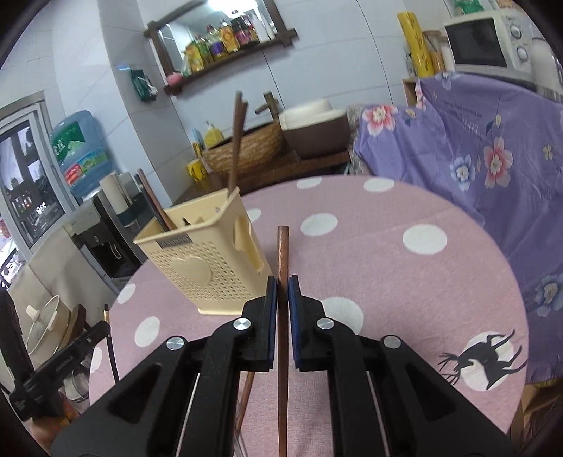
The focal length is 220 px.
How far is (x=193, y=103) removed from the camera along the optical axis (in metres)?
1.019

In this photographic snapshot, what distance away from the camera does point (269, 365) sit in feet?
0.208

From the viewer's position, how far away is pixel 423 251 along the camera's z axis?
0.257 metres

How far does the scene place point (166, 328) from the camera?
299 mm

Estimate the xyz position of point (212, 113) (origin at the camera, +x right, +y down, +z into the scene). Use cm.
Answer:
(-39.3, -64.0, 105.6)

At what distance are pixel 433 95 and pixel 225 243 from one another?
1.025 metres

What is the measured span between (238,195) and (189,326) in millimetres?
222

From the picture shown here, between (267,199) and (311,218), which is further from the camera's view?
(267,199)

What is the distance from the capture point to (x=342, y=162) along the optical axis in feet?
2.324

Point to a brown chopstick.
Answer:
(282, 253)

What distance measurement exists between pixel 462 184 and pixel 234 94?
1.157 metres

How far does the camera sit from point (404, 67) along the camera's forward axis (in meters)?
0.802

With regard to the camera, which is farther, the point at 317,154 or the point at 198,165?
the point at 198,165

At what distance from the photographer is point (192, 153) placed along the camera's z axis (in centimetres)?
116.5

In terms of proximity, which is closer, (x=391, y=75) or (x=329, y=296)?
(x=329, y=296)

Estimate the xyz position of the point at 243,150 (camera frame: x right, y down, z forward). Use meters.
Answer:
(-0.143, -0.280, 0.756)

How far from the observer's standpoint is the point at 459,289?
187 millimetres

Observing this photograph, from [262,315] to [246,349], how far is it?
2.2 centimetres
